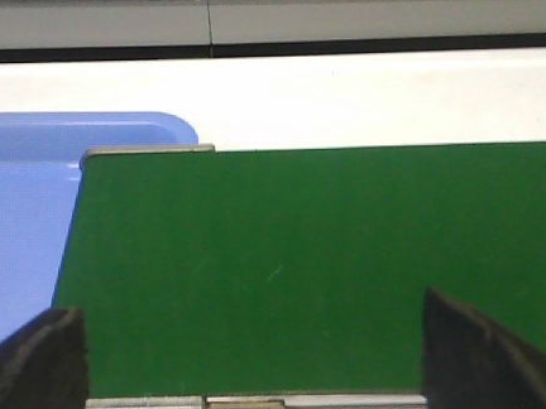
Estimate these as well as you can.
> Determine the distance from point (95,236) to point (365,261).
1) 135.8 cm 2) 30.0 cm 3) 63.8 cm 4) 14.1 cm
4
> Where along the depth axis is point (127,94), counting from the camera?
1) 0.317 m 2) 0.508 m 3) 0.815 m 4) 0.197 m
2
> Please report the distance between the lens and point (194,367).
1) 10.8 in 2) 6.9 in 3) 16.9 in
1
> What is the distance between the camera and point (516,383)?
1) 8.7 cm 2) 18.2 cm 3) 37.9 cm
1
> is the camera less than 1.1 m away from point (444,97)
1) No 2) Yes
2
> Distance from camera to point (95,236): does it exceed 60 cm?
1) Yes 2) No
2
